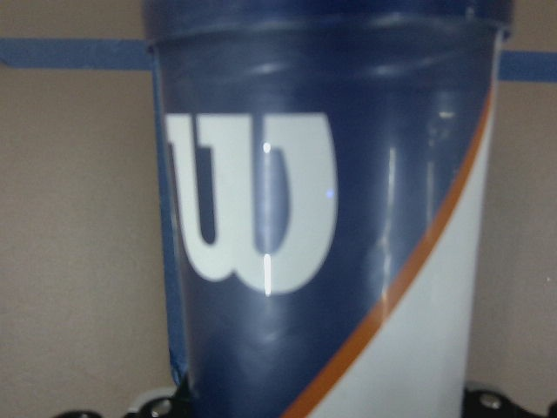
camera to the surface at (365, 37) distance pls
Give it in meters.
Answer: 0.067
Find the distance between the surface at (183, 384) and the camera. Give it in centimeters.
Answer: 12.5
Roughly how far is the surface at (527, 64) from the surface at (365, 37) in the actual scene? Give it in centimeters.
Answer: 10.3
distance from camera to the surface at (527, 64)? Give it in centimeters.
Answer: 13.9
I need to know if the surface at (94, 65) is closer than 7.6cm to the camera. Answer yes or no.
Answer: No.
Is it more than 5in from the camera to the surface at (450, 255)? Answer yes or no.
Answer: No.
